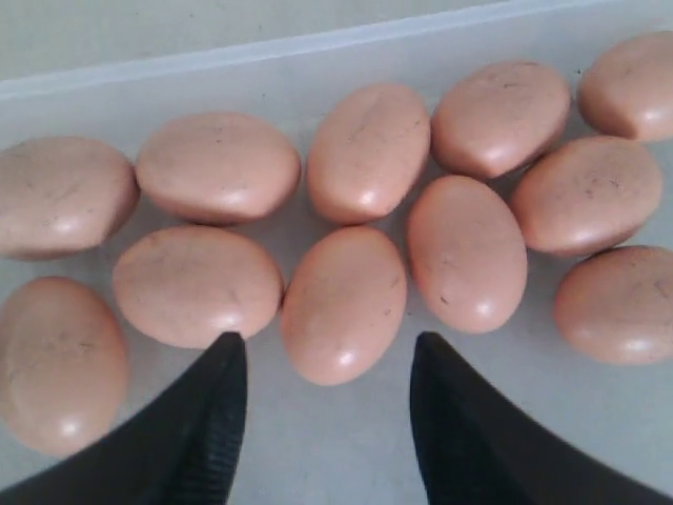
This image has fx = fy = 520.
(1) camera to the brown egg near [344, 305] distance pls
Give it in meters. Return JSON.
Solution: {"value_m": 0.164}
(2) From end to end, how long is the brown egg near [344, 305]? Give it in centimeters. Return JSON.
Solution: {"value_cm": 5.5}
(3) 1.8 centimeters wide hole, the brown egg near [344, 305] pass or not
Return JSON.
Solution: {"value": false}
